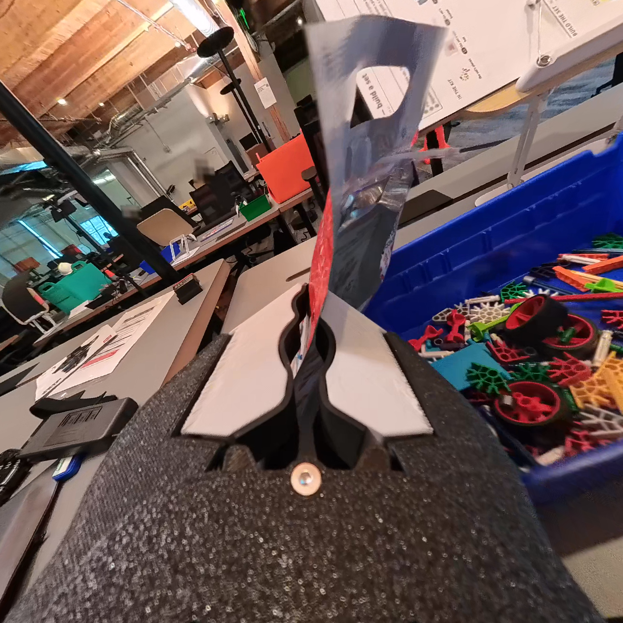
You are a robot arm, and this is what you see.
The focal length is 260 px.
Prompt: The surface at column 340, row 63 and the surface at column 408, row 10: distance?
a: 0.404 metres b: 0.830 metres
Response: a

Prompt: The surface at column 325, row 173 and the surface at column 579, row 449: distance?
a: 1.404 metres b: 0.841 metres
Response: a

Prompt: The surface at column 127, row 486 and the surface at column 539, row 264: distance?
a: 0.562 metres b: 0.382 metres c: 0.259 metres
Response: b

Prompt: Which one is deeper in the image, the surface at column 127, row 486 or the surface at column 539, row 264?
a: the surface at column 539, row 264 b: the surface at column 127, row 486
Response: a

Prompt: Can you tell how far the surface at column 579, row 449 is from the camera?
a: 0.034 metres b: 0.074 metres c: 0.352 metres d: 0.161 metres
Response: d

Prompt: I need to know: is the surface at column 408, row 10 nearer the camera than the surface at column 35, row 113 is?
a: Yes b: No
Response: a

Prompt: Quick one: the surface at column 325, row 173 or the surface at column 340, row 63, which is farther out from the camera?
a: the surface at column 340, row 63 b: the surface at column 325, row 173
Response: b

